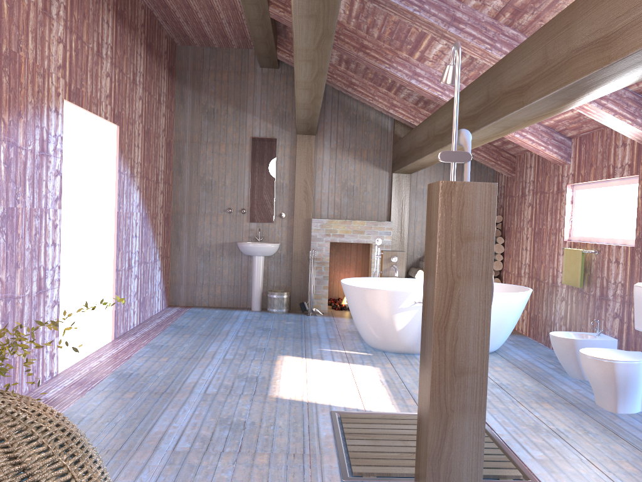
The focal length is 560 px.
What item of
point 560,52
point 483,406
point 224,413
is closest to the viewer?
point 483,406

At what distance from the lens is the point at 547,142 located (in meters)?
5.69

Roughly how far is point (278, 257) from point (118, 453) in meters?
5.03

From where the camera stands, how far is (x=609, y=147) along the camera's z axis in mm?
4961

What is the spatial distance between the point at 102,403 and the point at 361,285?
3211 millimetres

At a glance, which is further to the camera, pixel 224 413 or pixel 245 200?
pixel 245 200

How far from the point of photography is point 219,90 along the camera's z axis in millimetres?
7767

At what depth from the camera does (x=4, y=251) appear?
354 cm

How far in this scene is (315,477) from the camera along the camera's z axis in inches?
109

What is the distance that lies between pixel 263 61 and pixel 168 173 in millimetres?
1981

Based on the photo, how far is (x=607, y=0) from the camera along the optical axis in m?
2.37

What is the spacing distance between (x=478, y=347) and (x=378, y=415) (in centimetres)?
141

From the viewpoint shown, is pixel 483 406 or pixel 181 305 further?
pixel 181 305

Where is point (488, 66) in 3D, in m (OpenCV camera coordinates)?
(1.49, -1.55, 4.95)

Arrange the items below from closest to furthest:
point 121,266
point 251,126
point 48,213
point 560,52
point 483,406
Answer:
point 483,406
point 560,52
point 48,213
point 121,266
point 251,126

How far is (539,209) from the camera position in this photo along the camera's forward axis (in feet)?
21.1

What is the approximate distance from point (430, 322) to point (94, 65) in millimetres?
3908

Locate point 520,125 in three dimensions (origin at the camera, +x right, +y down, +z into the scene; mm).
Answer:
(1353, -784, 3766)

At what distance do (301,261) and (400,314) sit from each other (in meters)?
2.77

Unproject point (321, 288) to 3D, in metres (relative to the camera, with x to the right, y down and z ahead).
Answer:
(0.00, 0.66, 7.72)

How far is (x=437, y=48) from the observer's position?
511cm

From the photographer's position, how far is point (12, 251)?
3641 millimetres
